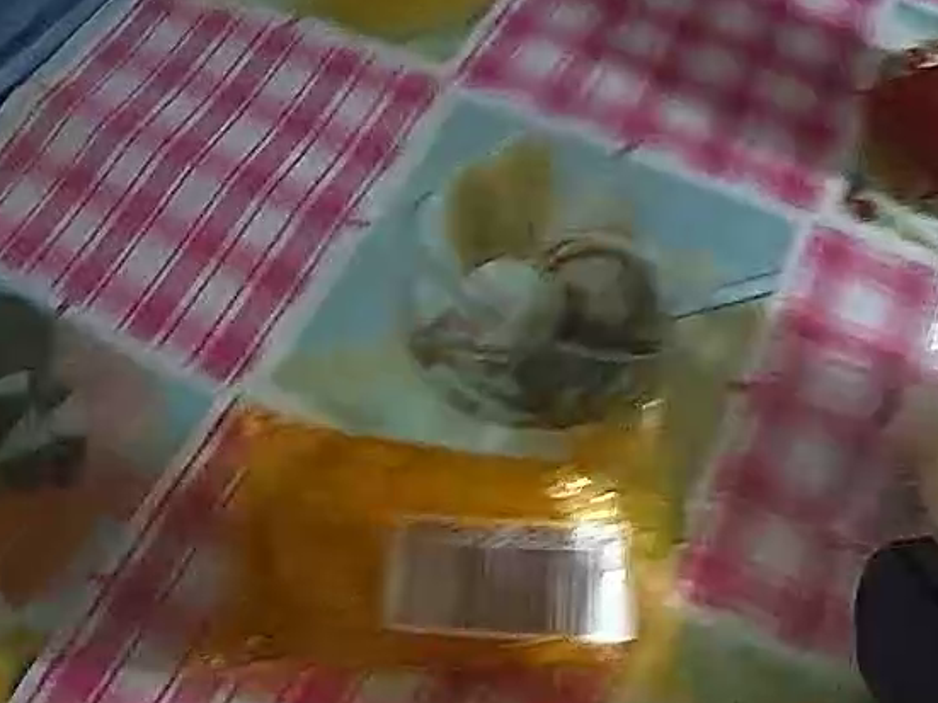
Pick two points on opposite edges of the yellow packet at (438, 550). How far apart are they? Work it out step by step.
Physical size ≈ 4.7 cm
Opposite edges: (437, 446), (440, 667)
Size in pixels = √((440 - 437)² + (667 - 446)²) = 221 px
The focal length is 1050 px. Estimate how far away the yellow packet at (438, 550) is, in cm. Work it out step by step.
Depth = focal length × physical size / size in pixels = 1050 × 4.7 / 221 = 22.3 cm
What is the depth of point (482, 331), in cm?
28.6
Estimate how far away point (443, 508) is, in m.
0.21
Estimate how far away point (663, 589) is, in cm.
24.0
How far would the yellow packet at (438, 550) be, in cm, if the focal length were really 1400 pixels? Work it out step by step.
Depth = focal length × physical size / size in pixels = 1400 × 4.7 / 221 = 29.8 cm
